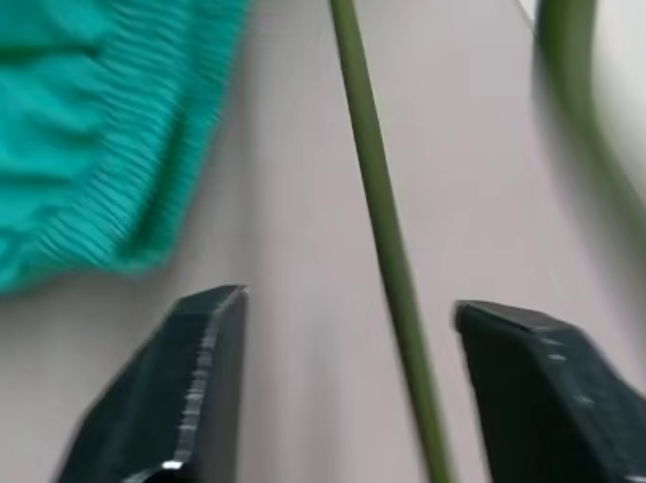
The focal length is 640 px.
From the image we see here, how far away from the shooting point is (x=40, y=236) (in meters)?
0.161

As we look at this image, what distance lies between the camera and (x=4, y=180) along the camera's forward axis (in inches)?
6.44

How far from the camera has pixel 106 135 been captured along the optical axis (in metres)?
0.168

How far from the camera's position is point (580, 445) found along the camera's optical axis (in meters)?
0.063

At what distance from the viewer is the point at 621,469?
0.060 m

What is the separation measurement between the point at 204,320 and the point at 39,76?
0.403 feet

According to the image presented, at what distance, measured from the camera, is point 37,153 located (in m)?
0.166

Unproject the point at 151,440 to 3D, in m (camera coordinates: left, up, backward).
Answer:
(0.017, -0.020, -0.061)

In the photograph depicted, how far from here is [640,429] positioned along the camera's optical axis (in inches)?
2.50

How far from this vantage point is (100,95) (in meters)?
0.170

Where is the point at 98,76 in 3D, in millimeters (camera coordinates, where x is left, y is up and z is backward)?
(60, 44, -170)

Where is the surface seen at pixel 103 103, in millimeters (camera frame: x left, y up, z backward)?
(58, 37, -169)

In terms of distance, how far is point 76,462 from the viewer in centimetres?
6.0

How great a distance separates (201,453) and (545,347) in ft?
0.136

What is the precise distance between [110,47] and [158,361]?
0.413 ft

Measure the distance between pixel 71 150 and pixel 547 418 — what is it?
142 millimetres
